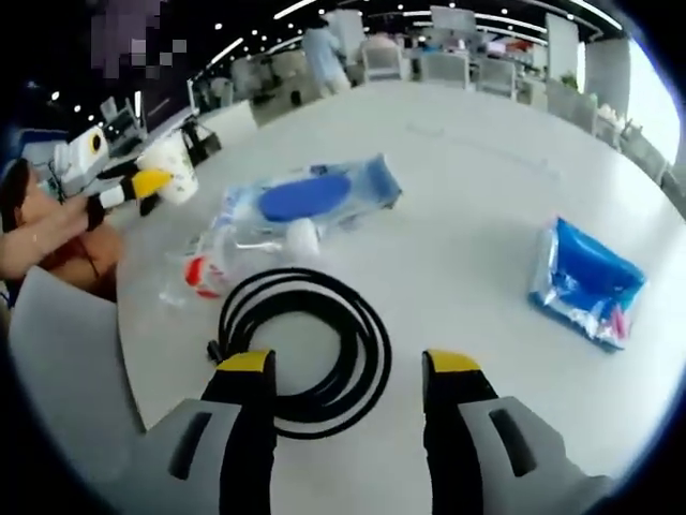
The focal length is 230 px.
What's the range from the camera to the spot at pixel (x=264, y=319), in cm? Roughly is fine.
Roughly 16 cm
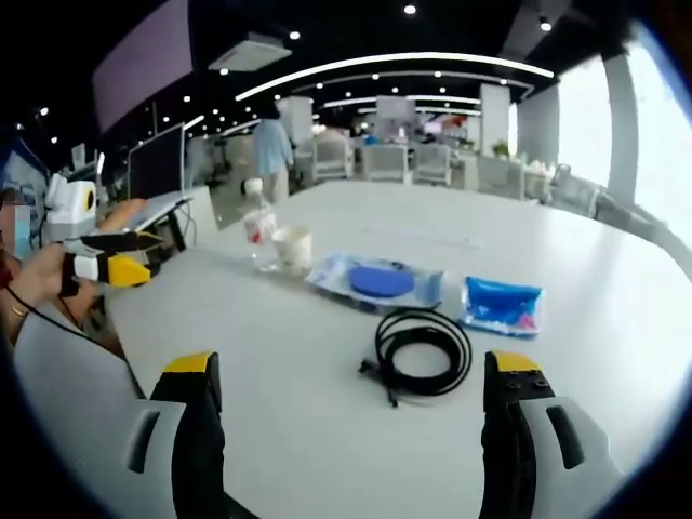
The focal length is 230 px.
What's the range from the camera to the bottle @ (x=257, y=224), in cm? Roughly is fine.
Roughly 38 cm
